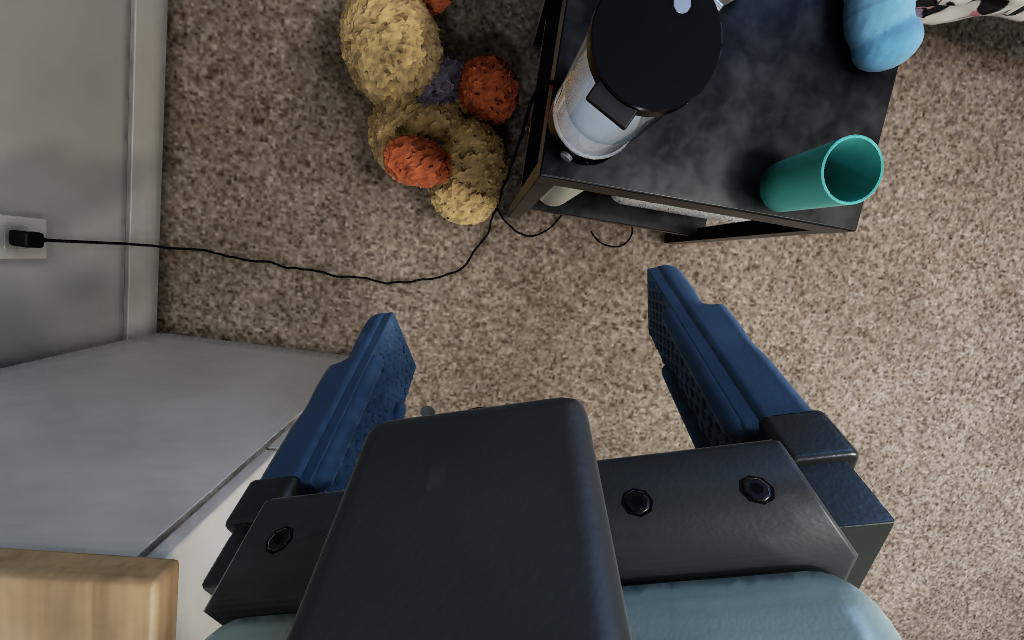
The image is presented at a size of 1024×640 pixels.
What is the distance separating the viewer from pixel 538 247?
1.034 metres

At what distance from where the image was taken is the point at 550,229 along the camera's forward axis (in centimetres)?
103.0

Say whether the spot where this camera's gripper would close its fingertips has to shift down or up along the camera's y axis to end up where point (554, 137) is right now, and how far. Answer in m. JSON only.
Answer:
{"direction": "up", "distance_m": 0.218}

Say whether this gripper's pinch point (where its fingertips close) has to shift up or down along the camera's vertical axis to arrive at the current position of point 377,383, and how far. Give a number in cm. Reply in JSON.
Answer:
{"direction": "down", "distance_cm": 2.0}

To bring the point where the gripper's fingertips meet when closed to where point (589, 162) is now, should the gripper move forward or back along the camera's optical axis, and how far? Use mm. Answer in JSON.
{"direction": "forward", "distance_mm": 333}

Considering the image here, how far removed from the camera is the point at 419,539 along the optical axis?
0.042 metres

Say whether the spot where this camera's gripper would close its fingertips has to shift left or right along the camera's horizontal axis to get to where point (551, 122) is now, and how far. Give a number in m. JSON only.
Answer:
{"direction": "right", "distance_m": 0.042}

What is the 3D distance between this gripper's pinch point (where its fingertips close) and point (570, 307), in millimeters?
919

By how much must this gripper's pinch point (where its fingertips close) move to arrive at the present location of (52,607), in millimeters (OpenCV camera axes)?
(-350, 216, 148)

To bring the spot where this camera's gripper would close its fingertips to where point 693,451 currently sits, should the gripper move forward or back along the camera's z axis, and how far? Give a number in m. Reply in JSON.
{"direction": "back", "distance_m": 0.089}

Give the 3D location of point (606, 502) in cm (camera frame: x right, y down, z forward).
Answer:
(1.5, 2.9, 6.5)

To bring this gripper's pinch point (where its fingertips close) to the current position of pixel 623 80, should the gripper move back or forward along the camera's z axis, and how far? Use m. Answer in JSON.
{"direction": "forward", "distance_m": 0.153}

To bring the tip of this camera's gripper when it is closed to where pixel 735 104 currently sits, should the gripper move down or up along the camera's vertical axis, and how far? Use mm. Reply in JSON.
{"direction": "up", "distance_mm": 272}

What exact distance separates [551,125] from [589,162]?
0.204 feet

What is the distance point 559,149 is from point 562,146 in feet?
0.051

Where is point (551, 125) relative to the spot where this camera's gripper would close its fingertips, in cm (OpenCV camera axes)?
(4.3, -23.0, 32.2)

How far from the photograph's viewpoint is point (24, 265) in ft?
2.247

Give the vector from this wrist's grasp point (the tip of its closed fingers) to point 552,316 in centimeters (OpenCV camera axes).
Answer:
(10.2, -1.0, 90.5)

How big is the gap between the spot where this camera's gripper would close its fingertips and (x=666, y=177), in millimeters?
447
